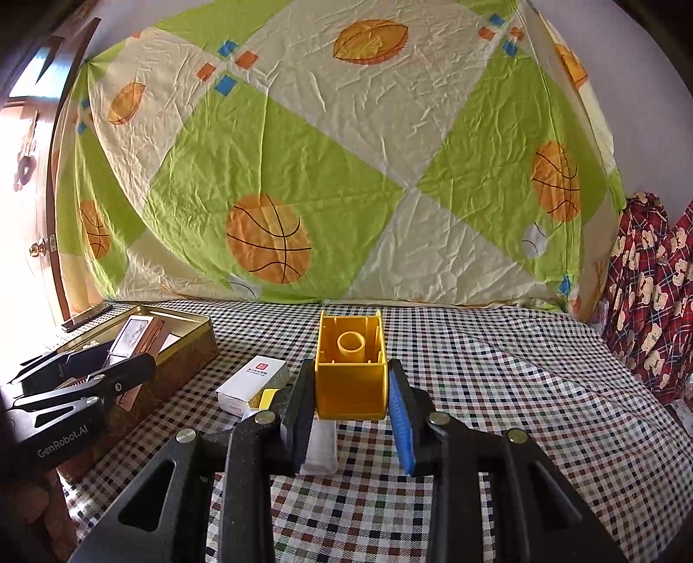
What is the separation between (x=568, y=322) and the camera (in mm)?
347

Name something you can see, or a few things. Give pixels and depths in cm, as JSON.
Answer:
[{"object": "yellow toy block", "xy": [350, 373], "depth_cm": 10.9}, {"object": "white carton", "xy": [254, 377], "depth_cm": 24.5}]

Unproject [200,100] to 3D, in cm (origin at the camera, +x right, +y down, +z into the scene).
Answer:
(-28.3, -37.6, 34.0)

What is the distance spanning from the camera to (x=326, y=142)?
0.38 metres

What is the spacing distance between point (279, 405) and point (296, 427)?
0.01 metres

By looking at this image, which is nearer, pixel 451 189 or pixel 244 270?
pixel 451 189

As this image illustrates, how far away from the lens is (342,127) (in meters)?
0.37

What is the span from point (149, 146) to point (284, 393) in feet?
1.94

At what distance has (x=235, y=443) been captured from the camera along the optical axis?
61 millimetres

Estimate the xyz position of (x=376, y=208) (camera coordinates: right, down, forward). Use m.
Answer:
(0.042, -0.144, 0.408)

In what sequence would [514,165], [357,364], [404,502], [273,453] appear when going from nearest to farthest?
1. [273,453]
2. [357,364]
3. [404,502]
4. [514,165]

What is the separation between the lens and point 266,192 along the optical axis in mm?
404

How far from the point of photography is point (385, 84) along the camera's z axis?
0.34 metres

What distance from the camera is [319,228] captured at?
0.42 metres

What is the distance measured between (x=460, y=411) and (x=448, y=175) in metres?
0.35

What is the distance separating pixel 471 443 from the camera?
60 mm

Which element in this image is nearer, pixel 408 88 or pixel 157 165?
pixel 408 88

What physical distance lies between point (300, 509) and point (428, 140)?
489 millimetres
